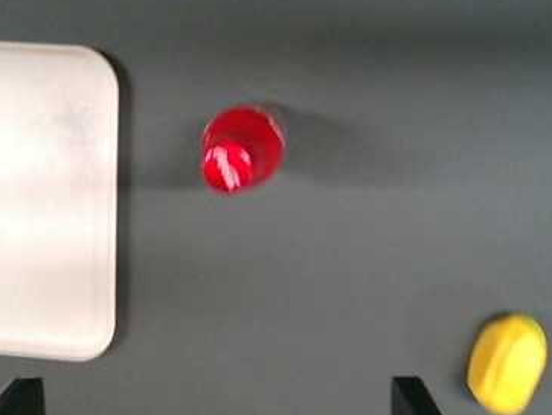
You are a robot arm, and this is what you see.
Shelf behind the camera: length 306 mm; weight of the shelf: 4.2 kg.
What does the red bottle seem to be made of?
It seems to be made of shiny plastic.
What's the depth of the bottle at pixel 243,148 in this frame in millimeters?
298
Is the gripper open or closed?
It is open.
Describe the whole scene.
A pale tray with rounded corners lies on a grey surface at the left, partly out of view. A shiny red bottle stands near the middle, and a yellow rounded object lies at the lower right. Two dark gripper fingers show at the bottom edge.
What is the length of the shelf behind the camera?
306 mm
